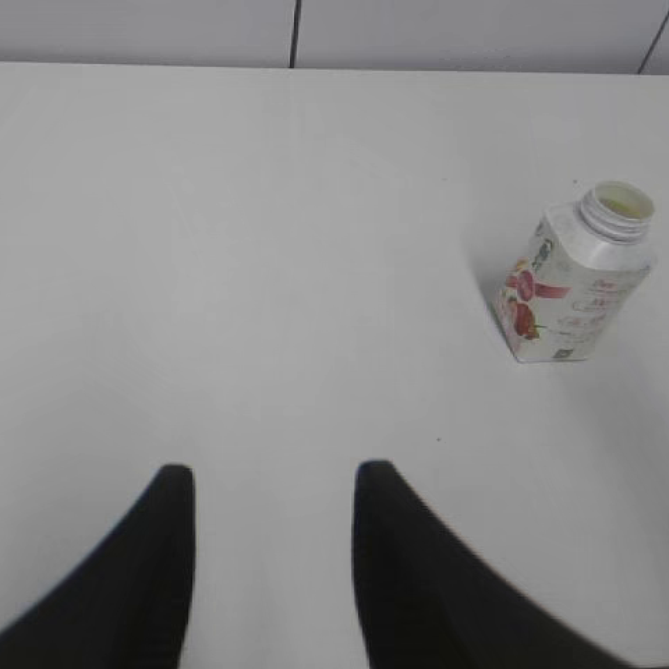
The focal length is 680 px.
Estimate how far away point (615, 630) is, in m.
0.35
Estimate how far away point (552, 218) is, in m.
0.41
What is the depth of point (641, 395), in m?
0.46
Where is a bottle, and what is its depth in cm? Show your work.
Location: (587, 258)
Edge pixels: (514, 355), (635, 188)
Apparent size = sqrt((635 - 514)^2 + (355 - 188)^2) = 206 px
Actual size: about 13.1 cm
Distance = focal length * actual size / apparent size = 680 * 13.1 / 206 = 43.2 cm
